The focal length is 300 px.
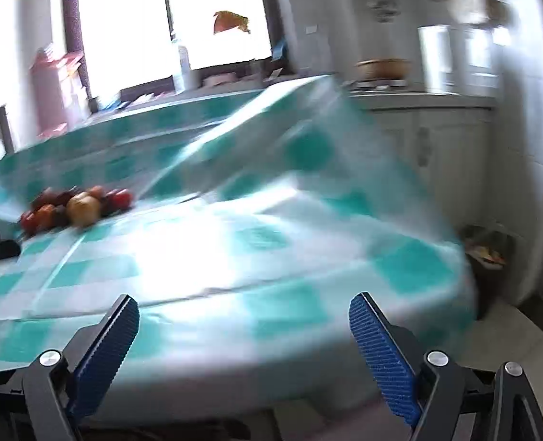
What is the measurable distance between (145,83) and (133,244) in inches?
45.37

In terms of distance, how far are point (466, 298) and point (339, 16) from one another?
4.297ft

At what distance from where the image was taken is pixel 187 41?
108.3 centimetres

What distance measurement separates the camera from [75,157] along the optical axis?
0.535 meters

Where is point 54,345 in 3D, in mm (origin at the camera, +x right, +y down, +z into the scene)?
(-172, 103, 173)

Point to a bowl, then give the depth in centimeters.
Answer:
(382, 67), 94.3 centimeters

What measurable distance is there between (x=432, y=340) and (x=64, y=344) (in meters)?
0.287

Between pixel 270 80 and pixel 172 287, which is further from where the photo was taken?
pixel 270 80

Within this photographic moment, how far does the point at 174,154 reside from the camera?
0.554 m

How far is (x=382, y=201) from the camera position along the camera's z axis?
0.301 m

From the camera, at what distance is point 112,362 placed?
0.076m

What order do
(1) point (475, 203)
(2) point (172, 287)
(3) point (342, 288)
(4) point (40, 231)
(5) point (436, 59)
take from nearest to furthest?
(3) point (342, 288) < (2) point (172, 287) < (4) point (40, 231) < (5) point (436, 59) < (1) point (475, 203)

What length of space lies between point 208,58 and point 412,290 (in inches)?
52.00

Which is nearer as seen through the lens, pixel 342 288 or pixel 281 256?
pixel 342 288

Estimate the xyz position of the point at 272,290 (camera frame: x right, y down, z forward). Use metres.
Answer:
(0.002, 0.055, 0.226)

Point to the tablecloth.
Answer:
(291, 246)

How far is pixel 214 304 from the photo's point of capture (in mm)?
217

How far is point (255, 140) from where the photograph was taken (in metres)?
0.415

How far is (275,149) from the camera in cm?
39.7
